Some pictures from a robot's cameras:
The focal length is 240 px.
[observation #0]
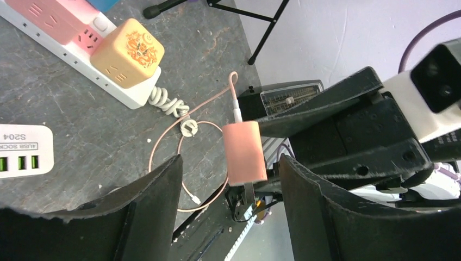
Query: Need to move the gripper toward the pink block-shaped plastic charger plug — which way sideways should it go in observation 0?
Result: left
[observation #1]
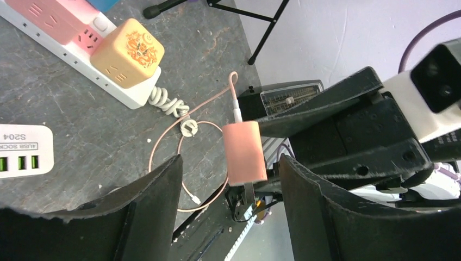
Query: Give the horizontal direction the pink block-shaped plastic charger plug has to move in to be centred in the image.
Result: right
